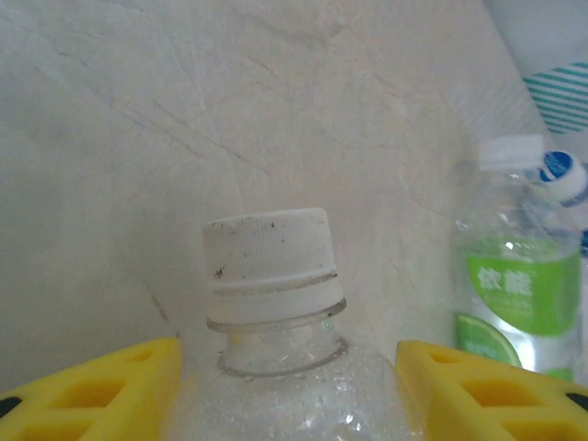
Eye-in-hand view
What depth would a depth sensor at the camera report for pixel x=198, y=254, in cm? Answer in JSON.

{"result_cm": 12}

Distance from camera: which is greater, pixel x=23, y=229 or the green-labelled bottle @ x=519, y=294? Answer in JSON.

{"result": "green-labelled bottle @ x=519, y=294"}

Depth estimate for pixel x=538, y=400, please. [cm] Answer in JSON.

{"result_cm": 6}

